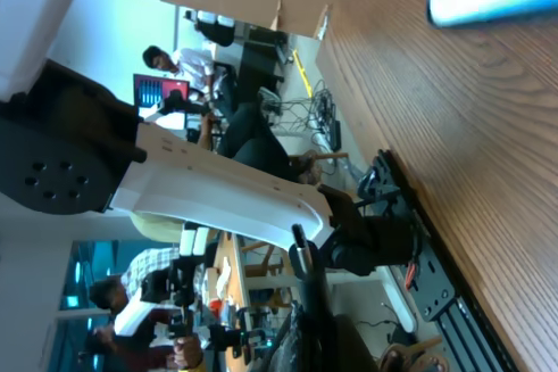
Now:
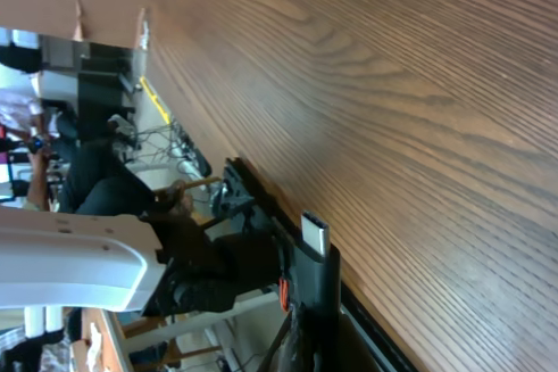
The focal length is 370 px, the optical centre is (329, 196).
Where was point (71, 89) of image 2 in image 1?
[237, 55]
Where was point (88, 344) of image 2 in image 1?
[218, 272]
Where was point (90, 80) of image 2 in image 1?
[253, 48]
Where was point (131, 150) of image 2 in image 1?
[273, 115]
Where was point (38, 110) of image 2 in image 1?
[210, 72]
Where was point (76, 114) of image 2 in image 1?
[237, 77]
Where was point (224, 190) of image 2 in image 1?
[372, 176]
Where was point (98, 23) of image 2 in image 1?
[291, 15]
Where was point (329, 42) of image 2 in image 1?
[500, 67]
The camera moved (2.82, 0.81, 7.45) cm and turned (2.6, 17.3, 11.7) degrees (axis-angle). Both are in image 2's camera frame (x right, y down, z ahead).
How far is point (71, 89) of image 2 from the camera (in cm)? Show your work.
Match in image 1: (237, 55)
Lens distortion: small
Corrected for the turn = (237, 55) rotated by (-2.6, -17.3, -11.7) degrees = (77, 91)
Parallax in x = 77 - 71 = 6 px, too small to triangulate
Estimated depth ≈ 320.2 cm
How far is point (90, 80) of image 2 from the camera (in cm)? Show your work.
Match in image 1: (253, 48)
Lens distortion: small
Corrected for the turn = (253, 48) rotated by (-2.6, -17.3, -11.7) degrees = (96, 82)
Parallax in x = 96 - 90 = 6 px, too small to triangulate
Estimated depth ≈ 324.7 cm
